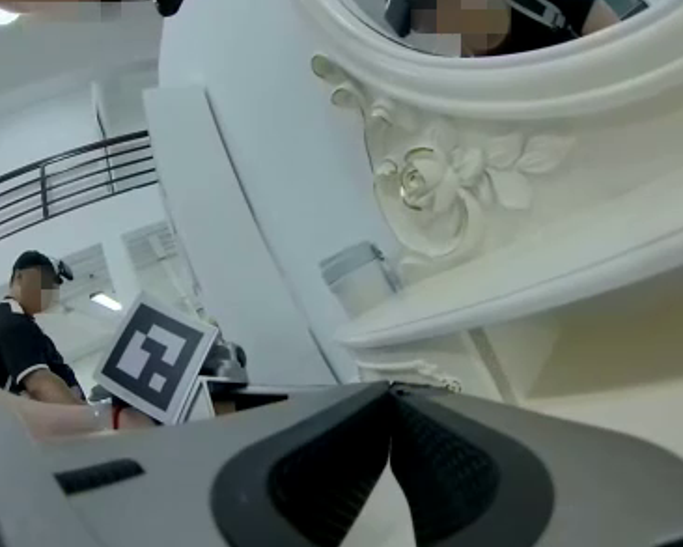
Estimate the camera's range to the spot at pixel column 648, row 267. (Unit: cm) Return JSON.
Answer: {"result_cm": 6.4}
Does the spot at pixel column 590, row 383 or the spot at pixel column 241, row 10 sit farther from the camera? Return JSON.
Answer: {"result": "spot at pixel column 241, row 10"}
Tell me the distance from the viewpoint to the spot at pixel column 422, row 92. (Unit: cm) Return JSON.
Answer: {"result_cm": 21.6}
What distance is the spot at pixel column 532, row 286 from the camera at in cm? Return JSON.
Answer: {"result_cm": 10.6}
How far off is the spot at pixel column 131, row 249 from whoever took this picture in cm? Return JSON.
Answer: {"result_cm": 291.4}
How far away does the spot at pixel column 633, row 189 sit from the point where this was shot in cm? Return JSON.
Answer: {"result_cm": 12.5}
